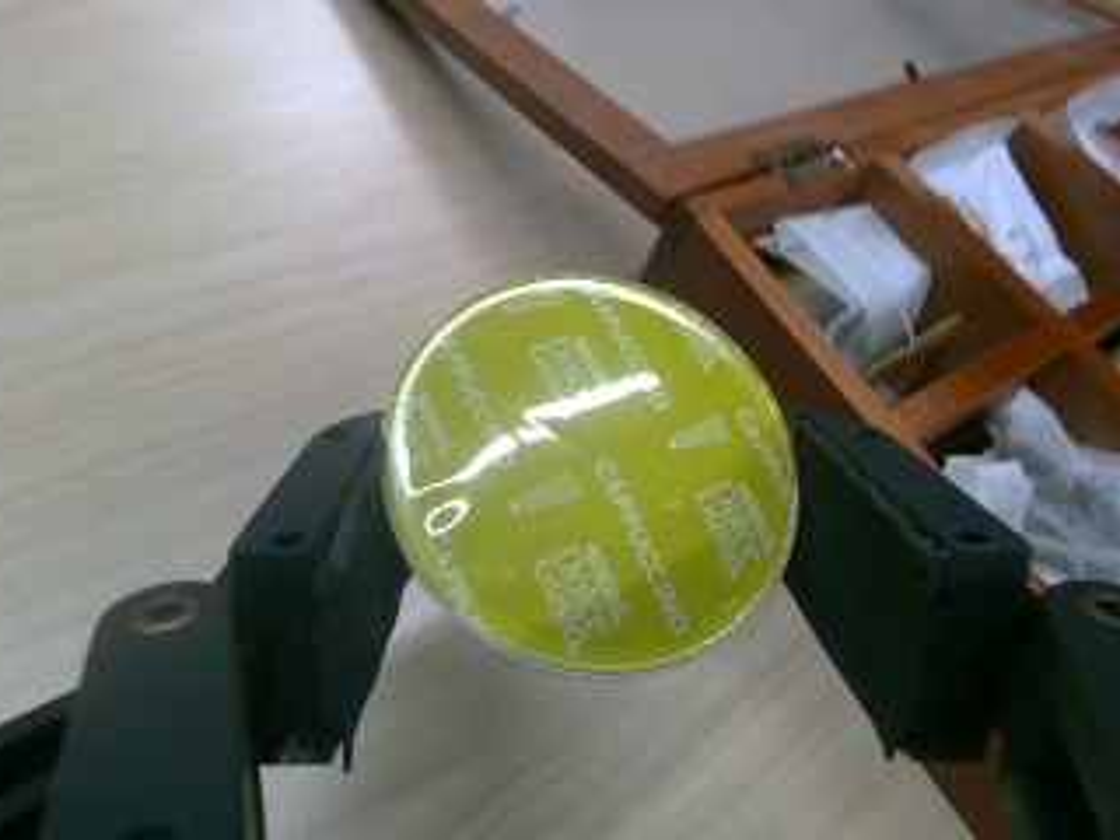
[request] Tell me the width of the yellow-green-lidded cappuccino capsule seen at x=589, y=484 in the real world. Answer in inches. Answer in JSON.
[reply] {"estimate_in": 1.9}
[request] Can you tell how far the yellow-green-lidded cappuccino capsule seen at x=589, y=484 is from the camera? Answer in inches. Answer in JSON.
[reply] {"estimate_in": 3.5}
